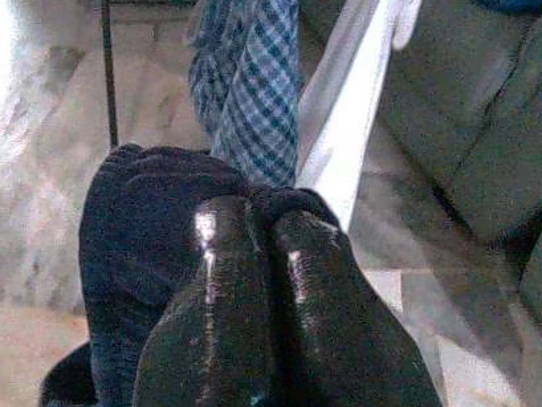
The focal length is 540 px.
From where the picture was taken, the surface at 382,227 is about one thousand one hundred seventy-three millimetres away.
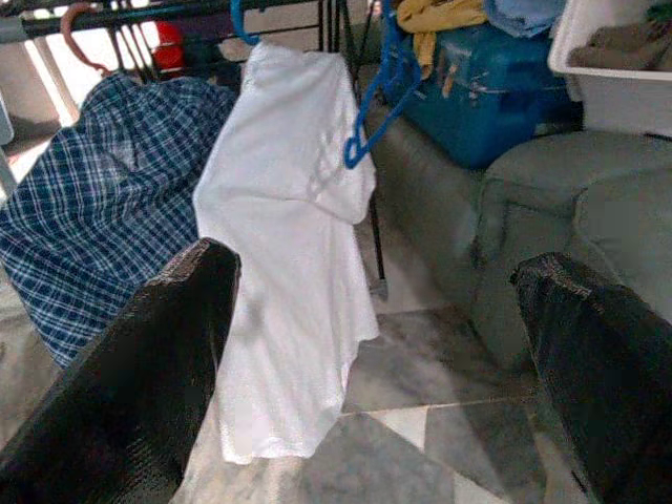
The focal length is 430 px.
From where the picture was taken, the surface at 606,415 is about sixty-nine millimetres away.
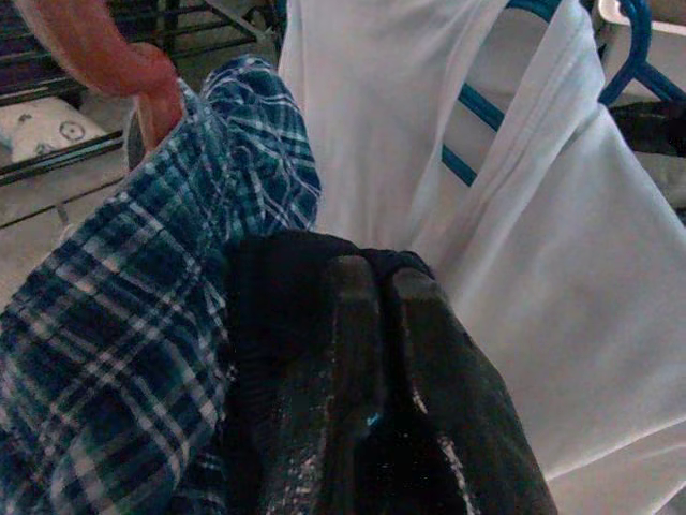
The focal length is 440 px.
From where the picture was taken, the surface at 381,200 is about three hundred thirty-seven millimetres away.
